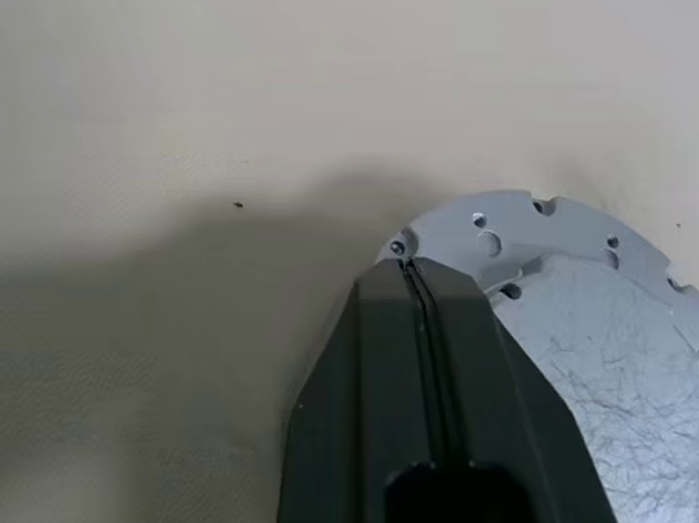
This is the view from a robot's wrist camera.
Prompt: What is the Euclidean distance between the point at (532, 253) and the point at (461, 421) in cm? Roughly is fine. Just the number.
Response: 6

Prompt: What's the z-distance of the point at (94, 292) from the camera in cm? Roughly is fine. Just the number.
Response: 10

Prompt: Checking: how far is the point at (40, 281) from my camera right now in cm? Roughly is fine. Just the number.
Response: 10

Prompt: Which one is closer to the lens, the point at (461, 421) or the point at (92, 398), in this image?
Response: point at (461, 421)

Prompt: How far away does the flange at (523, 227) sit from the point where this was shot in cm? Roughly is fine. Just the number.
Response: 11

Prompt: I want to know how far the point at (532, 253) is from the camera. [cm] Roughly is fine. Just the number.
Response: 11

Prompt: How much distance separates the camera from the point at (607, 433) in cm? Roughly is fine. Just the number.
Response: 10

